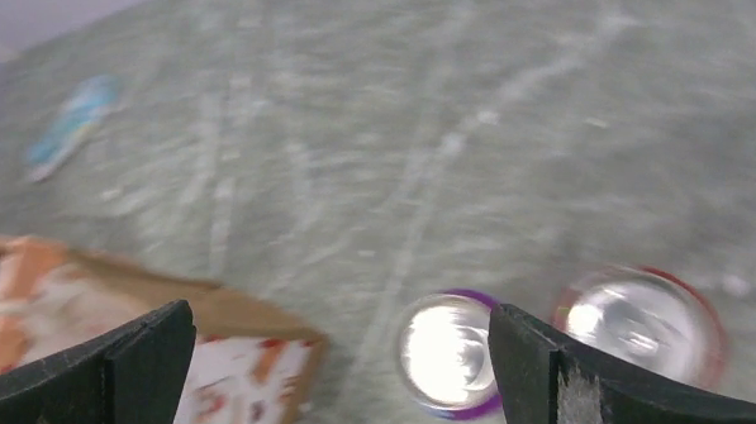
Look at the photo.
how far r the fingers from the bag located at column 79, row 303
A: 5.1 centimetres
B: 9.1 centimetres
C: 28.7 centimetres
D: 16.1 centimetres
Answer:
C
